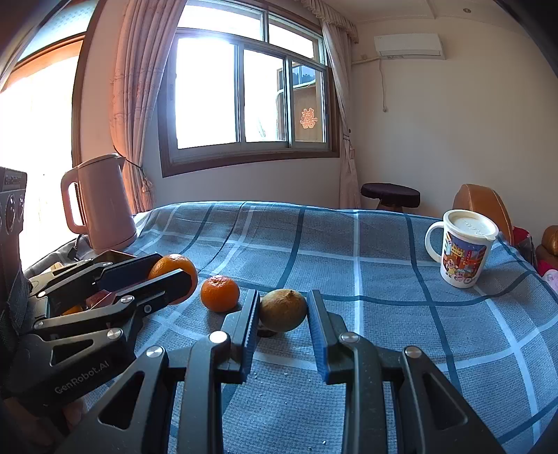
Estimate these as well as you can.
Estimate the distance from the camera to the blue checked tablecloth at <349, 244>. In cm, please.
roughly 35.7 cm
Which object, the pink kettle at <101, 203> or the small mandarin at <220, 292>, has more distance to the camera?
the pink kettle
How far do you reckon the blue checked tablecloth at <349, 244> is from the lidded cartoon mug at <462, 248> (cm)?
roughly 19.4 cm
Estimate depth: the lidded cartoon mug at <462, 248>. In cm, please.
roughly 21.6 cm
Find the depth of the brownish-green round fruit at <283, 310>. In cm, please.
roughly 10.8 cm
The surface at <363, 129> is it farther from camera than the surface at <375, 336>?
yep
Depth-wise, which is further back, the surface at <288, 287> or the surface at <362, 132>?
the surface at <362, 132>
